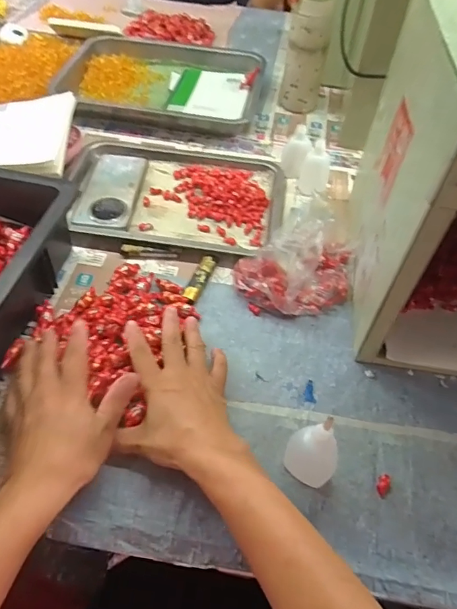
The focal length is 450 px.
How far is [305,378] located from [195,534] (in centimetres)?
18.6

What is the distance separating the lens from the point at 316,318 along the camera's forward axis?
527 mm

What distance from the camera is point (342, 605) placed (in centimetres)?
28.6

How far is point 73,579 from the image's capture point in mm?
945

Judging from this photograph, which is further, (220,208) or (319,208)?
(220,208)

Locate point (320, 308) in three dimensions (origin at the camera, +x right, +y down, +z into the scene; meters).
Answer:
(0.105, 0.004, 0.514)

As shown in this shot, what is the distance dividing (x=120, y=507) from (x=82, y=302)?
0.746 feet

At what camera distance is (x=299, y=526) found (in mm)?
324

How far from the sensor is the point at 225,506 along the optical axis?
335 millimetres

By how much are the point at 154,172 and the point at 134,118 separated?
14.4 centimetres

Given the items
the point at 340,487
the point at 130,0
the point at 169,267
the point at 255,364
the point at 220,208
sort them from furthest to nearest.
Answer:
1. the point at 130,0
2. the point at 220,208
3. the point at 169,267
4. the point at 255,364
5. the point at 340,487

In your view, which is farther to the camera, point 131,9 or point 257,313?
point 131,9

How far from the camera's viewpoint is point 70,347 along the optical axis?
0.42 m

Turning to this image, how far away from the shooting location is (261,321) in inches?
20.58

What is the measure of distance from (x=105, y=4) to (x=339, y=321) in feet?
3.29

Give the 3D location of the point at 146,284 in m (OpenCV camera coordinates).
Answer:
(-0.097, -0.024, 0.531)

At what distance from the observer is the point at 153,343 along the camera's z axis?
46.9cm

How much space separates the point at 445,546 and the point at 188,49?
35.76 inches

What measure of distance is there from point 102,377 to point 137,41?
0.73 m

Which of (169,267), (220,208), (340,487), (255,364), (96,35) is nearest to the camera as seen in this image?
(340,487)

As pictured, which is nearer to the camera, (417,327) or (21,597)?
(417,327)

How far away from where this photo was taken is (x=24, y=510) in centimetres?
33.2

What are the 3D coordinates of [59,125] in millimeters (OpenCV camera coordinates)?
(-247, -260, 654)
